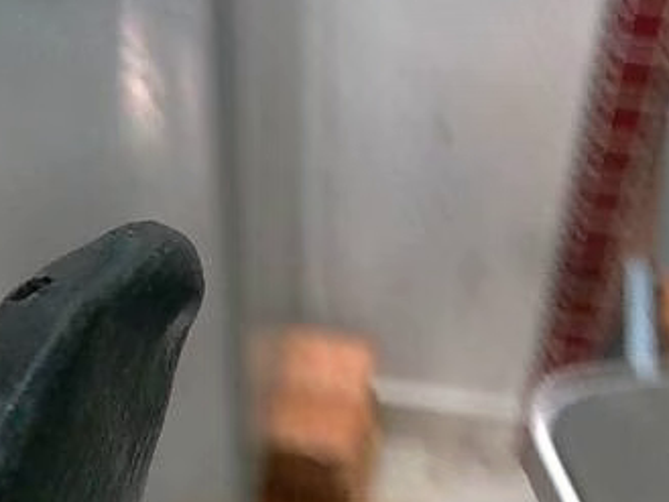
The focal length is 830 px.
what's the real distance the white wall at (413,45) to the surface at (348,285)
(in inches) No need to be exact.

approximately 13 inches

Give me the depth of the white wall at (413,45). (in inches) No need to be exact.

approximately 34 inches

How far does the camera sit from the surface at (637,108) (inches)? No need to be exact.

approximately 33 inches

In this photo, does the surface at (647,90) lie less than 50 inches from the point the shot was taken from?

yep

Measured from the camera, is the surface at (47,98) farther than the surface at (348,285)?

nope

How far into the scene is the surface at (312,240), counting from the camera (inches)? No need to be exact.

approximately 40 inches

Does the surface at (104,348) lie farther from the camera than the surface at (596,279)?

nope

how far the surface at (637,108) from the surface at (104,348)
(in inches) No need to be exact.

approximately 33 inches

